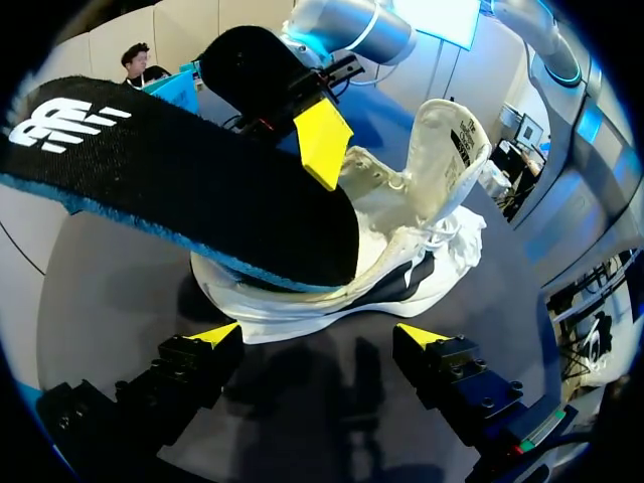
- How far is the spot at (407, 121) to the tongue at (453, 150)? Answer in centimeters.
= 50.0
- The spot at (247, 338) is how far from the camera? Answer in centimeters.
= 16.1
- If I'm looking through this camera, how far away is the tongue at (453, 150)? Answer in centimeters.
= 10.6
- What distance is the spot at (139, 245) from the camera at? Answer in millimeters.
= 208
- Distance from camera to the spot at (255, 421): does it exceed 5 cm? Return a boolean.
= True
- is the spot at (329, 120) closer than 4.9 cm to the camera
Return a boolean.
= False
